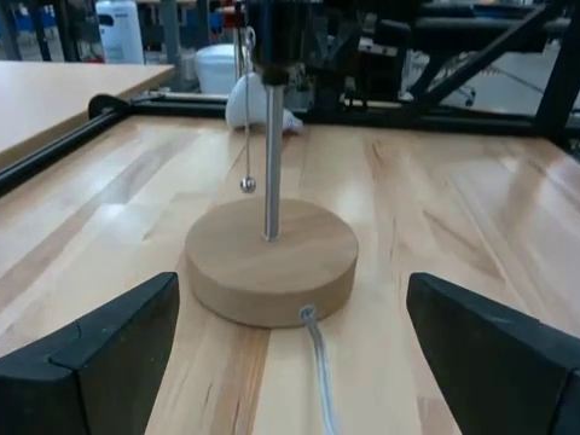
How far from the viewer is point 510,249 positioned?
386 mm

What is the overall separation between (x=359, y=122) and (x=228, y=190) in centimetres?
32.7

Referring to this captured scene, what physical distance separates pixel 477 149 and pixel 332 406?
0.518m

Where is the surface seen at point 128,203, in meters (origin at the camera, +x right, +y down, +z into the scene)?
(-0.182, -0.016, 0.428)

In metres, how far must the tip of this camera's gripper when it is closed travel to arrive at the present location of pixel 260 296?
0.160

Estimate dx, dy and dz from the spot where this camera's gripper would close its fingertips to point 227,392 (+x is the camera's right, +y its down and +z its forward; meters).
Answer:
(-0.040, 0.087, 0.125)

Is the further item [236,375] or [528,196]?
[528,196]

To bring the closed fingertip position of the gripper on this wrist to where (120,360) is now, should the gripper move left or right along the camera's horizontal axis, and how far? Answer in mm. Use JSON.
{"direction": "left", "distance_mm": 33}

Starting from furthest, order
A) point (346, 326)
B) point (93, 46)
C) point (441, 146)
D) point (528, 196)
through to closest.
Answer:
point (93, 46) > point (441, 146) > point (528, 196) > point (346, 326)

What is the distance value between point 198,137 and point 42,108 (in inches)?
13.98

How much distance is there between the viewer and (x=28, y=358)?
0.189 feet

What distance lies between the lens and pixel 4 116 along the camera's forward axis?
26.33 inches

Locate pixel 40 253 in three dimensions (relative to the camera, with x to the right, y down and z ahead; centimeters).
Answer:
(-22.9, 3.3, 34.0)

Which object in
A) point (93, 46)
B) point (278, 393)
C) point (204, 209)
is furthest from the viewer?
point (93, 46)

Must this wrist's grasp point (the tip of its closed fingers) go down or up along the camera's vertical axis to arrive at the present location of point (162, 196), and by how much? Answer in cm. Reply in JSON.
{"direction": "up", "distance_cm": 4.5}

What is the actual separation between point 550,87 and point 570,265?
15.98 inches

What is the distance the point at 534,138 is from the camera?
2.219 feet

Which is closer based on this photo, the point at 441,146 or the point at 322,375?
the point at 322,375

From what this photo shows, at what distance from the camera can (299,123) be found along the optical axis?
649mm

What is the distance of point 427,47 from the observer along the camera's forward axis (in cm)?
94.2

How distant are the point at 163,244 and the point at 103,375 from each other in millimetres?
311

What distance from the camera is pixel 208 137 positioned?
0.626 meters

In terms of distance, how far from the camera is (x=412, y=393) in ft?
0.796

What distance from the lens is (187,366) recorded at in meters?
0.248

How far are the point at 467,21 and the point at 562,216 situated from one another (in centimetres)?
65.5

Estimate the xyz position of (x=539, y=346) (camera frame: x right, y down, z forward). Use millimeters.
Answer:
(42, 22, 68)

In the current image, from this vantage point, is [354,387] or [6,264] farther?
[6,264]
